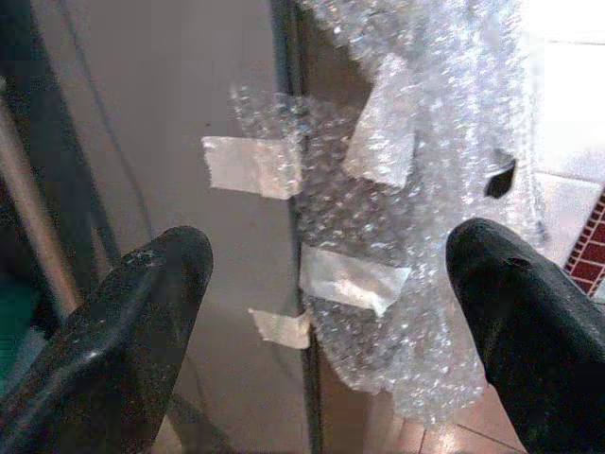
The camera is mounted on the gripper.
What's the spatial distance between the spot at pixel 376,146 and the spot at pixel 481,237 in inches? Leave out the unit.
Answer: 3.6
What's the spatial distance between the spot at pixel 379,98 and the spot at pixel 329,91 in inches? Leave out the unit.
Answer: 1.1
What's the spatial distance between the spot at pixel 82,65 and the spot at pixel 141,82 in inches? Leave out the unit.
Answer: 2.1
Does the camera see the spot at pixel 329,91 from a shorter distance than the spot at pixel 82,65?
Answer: Yes.
